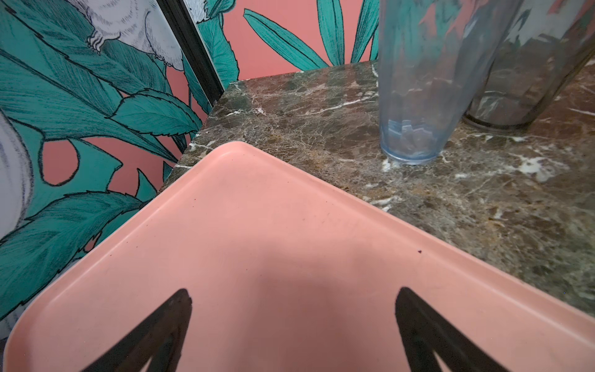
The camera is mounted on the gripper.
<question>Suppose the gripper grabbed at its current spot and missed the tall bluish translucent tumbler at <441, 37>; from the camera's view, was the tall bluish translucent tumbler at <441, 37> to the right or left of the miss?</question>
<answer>right</answer>
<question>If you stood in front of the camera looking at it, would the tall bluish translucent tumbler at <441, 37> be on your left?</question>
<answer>yes</answer>
